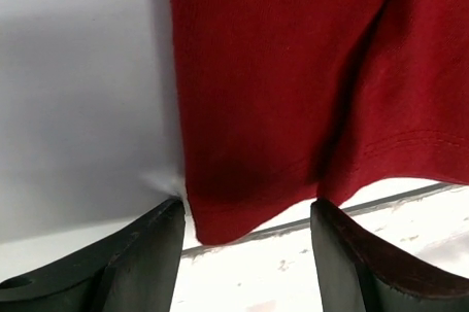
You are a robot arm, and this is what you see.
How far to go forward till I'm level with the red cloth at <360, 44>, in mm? 15 millimeters.
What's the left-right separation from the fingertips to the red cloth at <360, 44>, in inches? Right by 1.4 inches.
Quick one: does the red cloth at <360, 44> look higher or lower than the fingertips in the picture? Higher.
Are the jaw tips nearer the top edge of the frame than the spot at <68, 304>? Yes.
